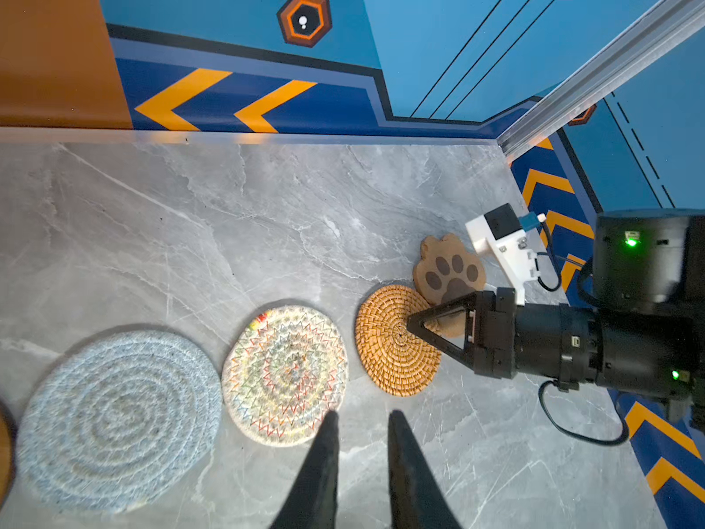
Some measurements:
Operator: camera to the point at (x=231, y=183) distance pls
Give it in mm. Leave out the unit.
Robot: 291
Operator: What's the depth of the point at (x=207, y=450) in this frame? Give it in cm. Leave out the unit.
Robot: 21.9
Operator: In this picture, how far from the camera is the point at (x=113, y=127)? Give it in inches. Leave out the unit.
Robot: 11.0
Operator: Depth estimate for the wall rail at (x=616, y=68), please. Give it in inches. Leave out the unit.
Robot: 16.0
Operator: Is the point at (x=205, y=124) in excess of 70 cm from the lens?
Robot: no
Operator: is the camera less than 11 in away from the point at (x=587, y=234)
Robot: no
